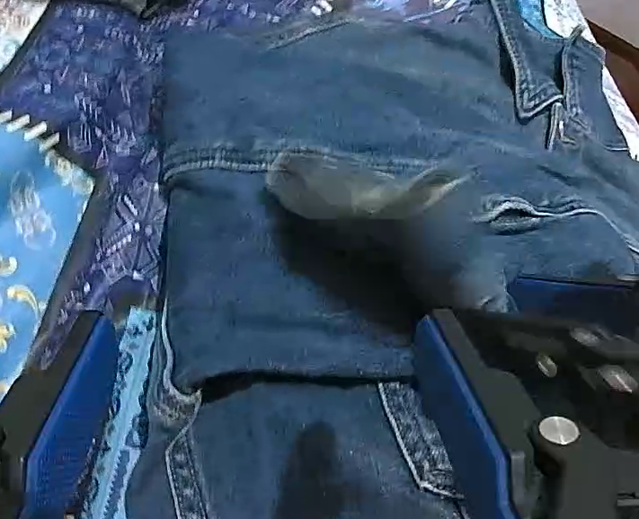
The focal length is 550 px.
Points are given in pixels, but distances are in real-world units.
The spot at pixel (487, 455) and the spot at pixel (154, 210) sit about 206 millimeters from each other.
In this image, the depth of the spot at pixel (300, 435) is roughly 174 millimeters.
Of the spot at pixel (567, 333) and the spot at pixel (262, 133), the camera is closer to the spot at pixel (567, 333).
Between the spot at pixel (354, 43) and the spot at pixel (567, 333), the distance is 228 millimeters.
The spot at pixel (154, 210) sits 250 millimeters from the camera.
Seen from the camera, the spot at pixel (520, 221) lies at a depth of 266 millimeters.
The estimated depth of the spot at pixel (354, 43) from the camera is 307 millimeters.
